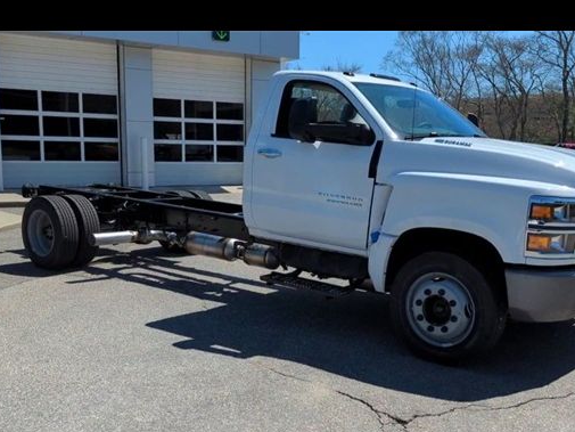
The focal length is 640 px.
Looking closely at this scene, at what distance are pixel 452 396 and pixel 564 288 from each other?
110 centimetres

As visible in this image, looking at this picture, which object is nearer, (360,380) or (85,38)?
(360,380)

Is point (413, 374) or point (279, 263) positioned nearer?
point (413, 374)

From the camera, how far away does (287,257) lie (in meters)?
6.10

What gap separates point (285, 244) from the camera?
6.13 metres

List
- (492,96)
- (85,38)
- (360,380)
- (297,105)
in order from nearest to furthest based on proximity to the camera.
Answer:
(360,380) < (297,105) < (85,38) < (492,96)

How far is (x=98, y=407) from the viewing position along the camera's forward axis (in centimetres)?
404

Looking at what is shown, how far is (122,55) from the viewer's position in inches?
746

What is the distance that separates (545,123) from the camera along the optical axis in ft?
177

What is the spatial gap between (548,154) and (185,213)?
450cm

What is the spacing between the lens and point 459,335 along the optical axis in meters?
4.82

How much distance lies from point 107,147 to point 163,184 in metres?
2.02

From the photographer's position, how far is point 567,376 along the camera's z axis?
4.73 metres

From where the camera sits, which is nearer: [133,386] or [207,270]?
[133,386]

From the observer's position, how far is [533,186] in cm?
446

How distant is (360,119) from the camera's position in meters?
5.61

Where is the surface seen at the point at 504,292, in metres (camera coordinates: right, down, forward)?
(1.65, 0.58, 4.77)

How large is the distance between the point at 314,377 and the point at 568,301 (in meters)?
1.90

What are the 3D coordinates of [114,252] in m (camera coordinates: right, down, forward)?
(-2.57, 0.54, 9.50)

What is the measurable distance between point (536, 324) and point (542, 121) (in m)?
52.6

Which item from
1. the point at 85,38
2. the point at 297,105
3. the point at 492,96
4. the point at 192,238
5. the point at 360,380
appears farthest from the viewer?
the point at 492,96

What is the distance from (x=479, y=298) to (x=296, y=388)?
1.51m

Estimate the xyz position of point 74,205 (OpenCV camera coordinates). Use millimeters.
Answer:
(-2742, -130, 8278)
